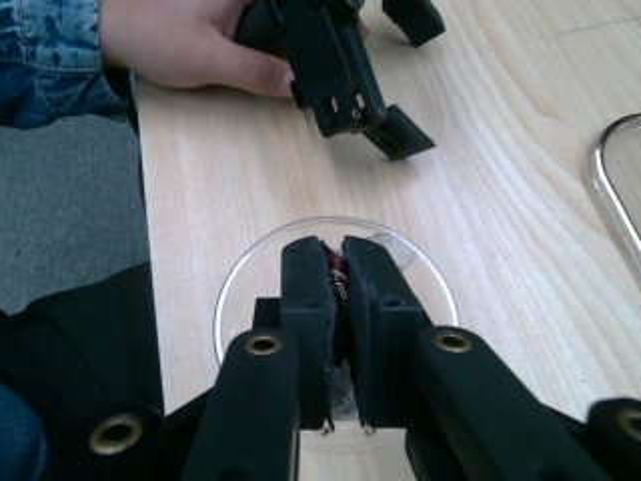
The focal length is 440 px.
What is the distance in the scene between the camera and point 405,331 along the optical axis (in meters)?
0.077

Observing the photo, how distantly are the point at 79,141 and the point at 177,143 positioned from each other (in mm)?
903

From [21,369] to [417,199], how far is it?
0.285 metres

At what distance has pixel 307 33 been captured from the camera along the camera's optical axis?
0.200 meters

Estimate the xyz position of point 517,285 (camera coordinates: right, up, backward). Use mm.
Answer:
(102, -23, -232)

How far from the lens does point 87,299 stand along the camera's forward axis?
12.61 inches

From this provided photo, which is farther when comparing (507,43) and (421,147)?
(507,43)

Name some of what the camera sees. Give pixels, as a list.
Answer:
- small dark-red packet [337, 277]

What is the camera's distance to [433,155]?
263 mm

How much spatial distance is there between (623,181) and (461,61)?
0.123 metres

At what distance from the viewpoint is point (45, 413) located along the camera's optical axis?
26.8cm

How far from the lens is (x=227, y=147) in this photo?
0.858ft

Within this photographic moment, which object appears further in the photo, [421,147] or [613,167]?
[613,167]

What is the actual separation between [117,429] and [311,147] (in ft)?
0.733

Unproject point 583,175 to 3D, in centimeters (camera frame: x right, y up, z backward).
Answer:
(15.2, 3.8, -26.1)

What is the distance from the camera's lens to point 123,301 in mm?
318

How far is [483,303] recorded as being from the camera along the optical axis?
22.7cm

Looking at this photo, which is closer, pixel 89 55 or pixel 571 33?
pixel 89 55
